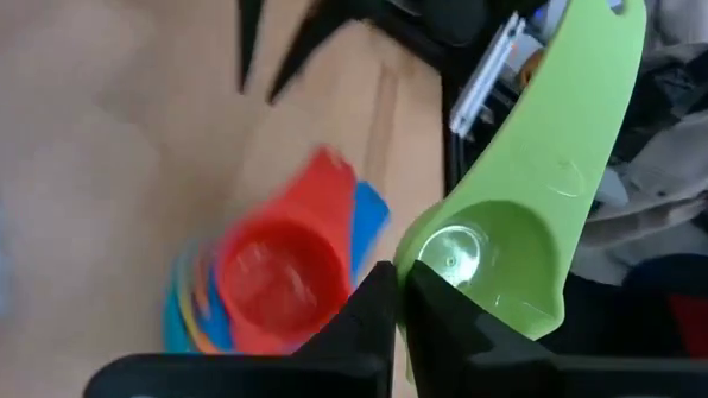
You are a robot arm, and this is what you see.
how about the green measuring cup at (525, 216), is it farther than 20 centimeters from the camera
nope
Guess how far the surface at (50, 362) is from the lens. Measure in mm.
168 millimeters
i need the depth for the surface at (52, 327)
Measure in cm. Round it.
17 centimeters
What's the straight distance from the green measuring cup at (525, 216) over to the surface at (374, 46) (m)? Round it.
0.40 meters
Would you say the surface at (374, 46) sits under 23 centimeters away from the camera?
nope
